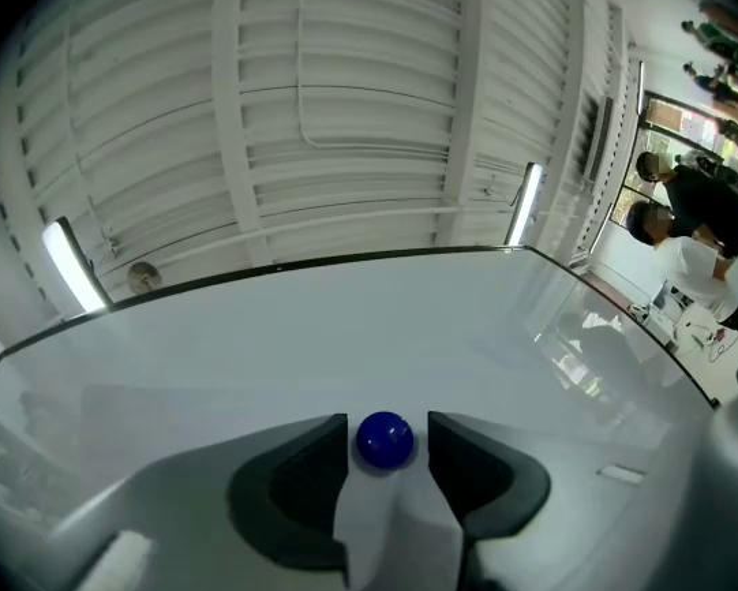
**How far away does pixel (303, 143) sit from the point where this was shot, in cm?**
About 102.3 cm

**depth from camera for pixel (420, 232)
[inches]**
About 67.4 in

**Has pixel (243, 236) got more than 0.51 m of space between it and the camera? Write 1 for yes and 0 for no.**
1

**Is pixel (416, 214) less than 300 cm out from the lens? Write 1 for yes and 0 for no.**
1

